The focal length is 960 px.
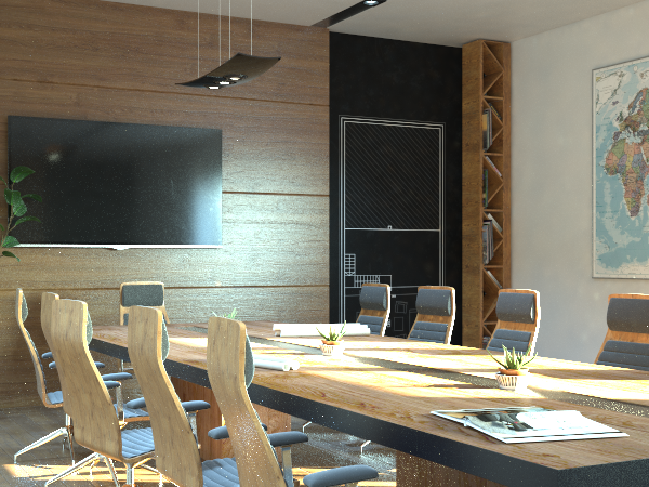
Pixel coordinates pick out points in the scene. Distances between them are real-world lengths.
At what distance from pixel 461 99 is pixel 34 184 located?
4927 mm

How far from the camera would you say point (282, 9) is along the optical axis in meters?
9.23

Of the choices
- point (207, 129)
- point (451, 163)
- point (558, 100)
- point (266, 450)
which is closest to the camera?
point (266, 450)

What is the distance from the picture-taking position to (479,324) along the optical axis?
10.4m

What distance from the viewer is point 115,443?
4346mm

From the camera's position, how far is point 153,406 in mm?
3939

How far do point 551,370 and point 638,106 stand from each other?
208 inches

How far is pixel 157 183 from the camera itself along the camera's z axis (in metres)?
9.04

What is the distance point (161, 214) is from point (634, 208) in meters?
4.45

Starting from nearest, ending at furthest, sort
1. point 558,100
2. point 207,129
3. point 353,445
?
point 353,445, point 207,129, point 558,100

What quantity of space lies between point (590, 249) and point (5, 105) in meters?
5.72

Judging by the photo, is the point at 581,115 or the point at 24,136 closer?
the point at 24,136

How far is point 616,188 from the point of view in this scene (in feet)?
30.4

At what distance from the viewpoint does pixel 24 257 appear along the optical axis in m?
8.52

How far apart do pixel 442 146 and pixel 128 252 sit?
385 cm

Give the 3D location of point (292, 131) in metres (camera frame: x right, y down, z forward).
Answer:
(-0.33, -1.14, 9.80)

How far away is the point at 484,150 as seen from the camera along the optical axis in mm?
10466

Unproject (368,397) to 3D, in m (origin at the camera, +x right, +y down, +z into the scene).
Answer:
(0.16, 0.57, 3.56)

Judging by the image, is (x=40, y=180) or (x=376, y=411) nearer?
(x=376, y=411)

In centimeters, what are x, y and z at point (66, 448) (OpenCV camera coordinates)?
(-179, 142, 659)

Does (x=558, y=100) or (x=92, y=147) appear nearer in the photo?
(x=92, y=147)

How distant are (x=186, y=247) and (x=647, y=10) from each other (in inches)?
190

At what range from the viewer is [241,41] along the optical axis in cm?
955
